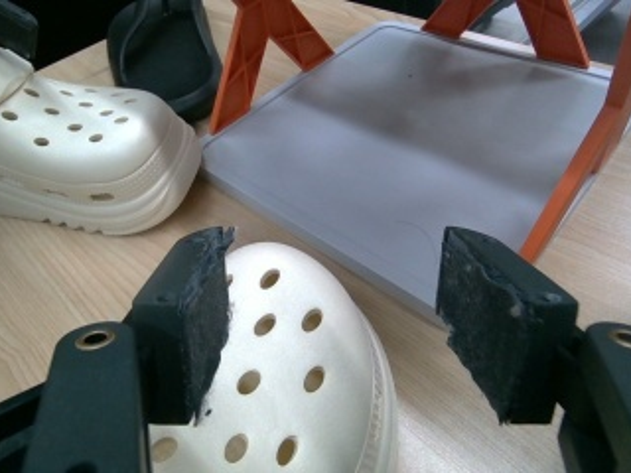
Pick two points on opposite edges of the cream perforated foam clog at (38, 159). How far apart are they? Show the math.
Actual size ~ 9.6 cm
Edge pixels: (29, 217), (51, 79)
Size in the image = sqrt((51 - 29)**2 + (217 - 79)**2) = 140 px
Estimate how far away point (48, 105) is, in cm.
27.1
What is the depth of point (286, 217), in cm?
27.2
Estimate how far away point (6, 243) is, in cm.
29.8
